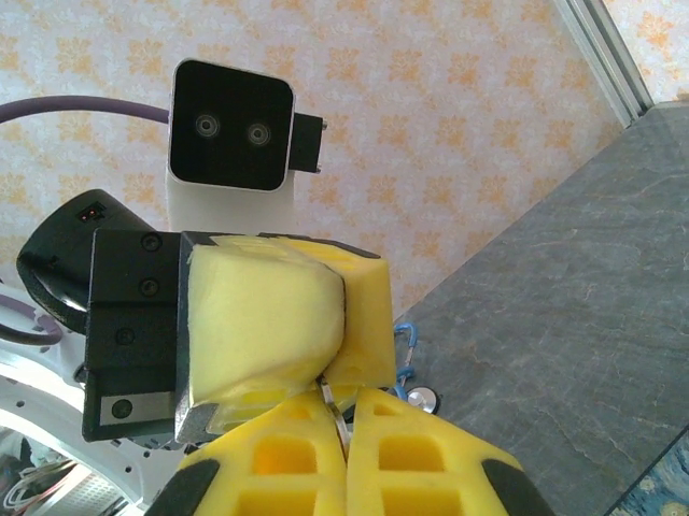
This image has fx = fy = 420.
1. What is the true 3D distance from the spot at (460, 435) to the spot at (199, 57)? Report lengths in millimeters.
657
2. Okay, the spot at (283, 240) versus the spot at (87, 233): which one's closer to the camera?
spot at (283, 240)
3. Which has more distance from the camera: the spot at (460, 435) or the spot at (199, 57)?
spot at (199, 57)
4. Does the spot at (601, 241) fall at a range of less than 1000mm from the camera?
Yes.
